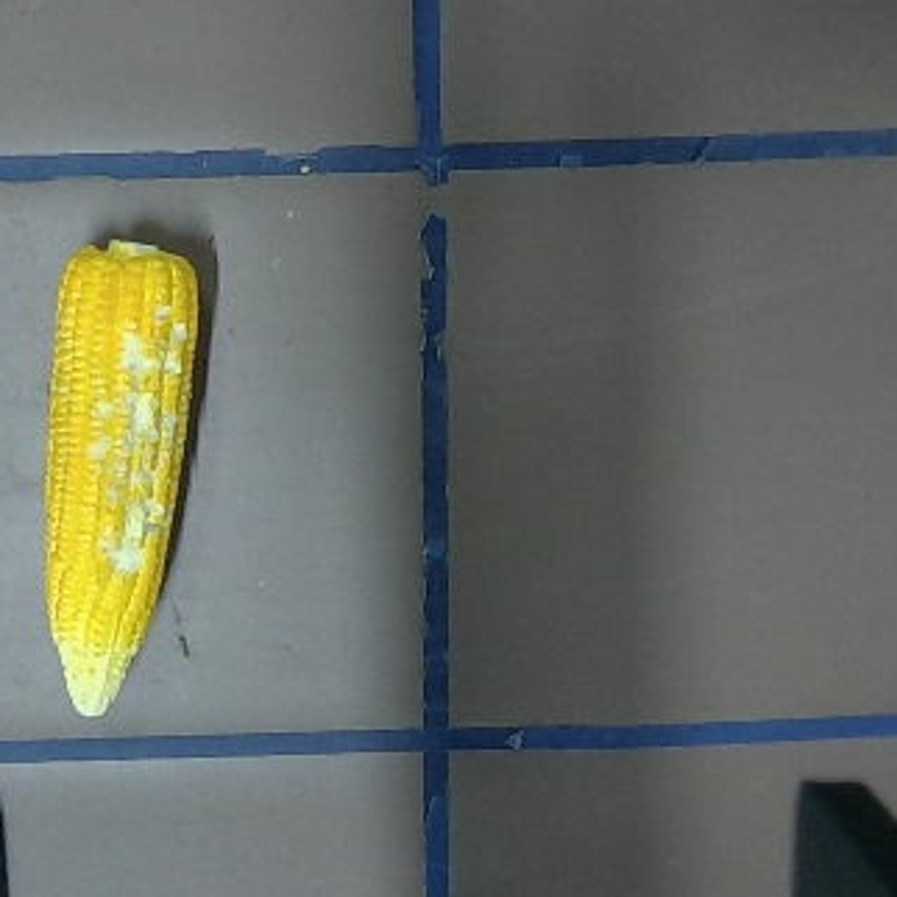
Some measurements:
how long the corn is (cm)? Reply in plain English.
My estimate is 18 centimetres.
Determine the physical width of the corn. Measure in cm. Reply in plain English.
Maybe 5 centimetres.
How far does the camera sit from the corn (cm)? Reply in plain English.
Maybe 46 centimetres.
